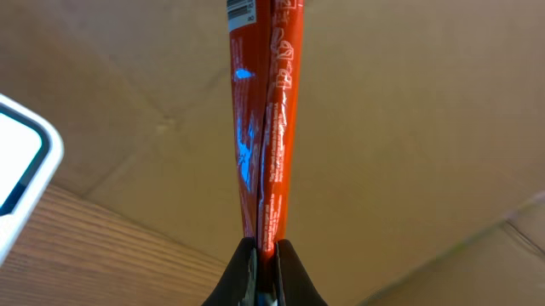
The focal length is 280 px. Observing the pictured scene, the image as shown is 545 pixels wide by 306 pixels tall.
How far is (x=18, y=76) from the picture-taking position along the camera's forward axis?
21.1cm

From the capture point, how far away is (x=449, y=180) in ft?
1.53

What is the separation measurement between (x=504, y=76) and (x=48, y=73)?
50.9 centimetres

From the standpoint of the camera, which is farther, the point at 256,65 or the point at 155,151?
the point at 155,151

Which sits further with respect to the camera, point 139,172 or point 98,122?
point 139,172

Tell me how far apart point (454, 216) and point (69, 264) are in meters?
0.62

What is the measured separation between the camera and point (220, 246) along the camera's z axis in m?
0.39

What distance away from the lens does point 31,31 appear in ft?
0.66

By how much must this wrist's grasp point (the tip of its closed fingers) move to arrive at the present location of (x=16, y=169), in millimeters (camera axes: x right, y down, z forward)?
(-139, -25, 55)

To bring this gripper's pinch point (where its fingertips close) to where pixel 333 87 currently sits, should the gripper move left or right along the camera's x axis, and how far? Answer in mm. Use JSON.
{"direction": "right", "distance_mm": 68}

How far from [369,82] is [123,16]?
0.24 m

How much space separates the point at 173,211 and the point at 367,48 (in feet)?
0.93

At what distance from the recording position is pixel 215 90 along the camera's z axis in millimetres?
262

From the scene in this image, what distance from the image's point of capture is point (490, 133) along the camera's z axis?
0.42 meters

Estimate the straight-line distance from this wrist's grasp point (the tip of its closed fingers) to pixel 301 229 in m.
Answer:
0.34

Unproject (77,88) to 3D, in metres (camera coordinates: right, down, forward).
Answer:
(-0.161, -0.053, 0.229)

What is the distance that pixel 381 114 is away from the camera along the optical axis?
0.34 meters

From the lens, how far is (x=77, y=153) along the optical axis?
25.8 centimetres

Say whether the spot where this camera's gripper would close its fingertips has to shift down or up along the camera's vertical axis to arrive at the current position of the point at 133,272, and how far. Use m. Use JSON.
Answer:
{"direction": "down", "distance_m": 0.080}

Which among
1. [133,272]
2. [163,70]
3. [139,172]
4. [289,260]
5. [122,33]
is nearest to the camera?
[289,260]

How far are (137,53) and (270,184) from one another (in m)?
0.20

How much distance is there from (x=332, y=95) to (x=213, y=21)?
0.14 m

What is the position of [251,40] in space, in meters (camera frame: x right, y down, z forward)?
(-0.006, -0.036, 0.088)

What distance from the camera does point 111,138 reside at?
10.25 inches

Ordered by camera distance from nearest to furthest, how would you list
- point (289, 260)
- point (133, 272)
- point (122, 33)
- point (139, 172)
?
point (289, 260) < point (122, 33) < point (133, 272) < point (139, 172)

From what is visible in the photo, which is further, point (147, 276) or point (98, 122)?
point (147, 276)

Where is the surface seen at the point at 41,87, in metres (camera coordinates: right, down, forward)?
(-0.185, -0.052, 0.221)
